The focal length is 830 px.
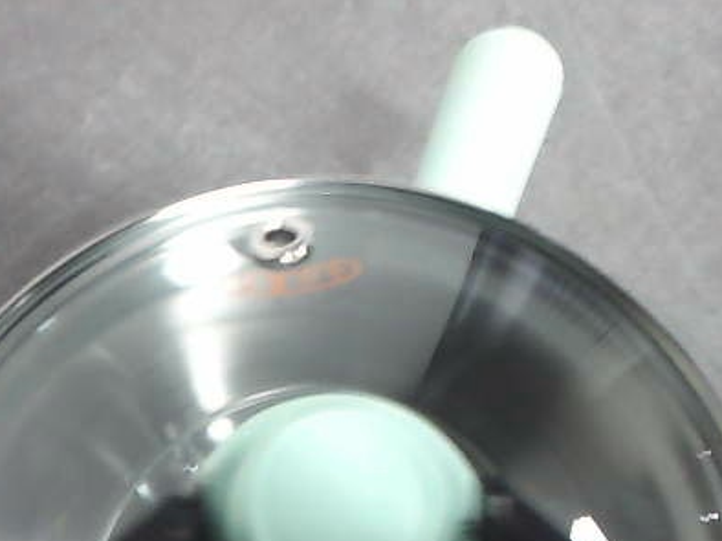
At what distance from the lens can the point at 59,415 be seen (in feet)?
0.54

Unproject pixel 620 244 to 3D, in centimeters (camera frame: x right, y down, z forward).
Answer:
(10.8, -1.1, 35.0)

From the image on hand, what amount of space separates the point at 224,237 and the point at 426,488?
0.08m

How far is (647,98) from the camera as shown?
38.8 cm

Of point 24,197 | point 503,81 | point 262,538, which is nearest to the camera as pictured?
point 262,538

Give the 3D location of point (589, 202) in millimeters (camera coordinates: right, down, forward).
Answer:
(97, -29, 359)

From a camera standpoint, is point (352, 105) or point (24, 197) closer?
point (24, 197)

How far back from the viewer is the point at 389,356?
0.617 feet

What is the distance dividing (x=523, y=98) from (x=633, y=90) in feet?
0.61

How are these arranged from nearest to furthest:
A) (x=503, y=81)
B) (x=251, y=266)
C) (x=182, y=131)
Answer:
(x=251, y=266) → (x=503, y=81) → (x=182, y=131)

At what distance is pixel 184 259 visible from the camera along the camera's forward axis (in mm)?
174

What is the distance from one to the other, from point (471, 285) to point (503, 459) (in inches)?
1.56

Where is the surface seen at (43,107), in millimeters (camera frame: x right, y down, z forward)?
(-137, -70, 361)

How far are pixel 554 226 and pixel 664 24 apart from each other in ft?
0.43

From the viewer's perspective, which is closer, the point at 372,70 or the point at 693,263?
the point at 693,263

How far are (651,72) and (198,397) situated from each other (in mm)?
300

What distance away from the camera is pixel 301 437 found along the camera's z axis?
11.0 centimetres

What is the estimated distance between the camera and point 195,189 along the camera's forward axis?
34.7cm

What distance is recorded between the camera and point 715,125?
1.256 feet

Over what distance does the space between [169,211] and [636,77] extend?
28.9 cm

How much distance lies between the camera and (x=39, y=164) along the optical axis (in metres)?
0.35

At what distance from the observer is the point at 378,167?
14.16 inches

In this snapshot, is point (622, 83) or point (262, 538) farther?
point (622, 83)
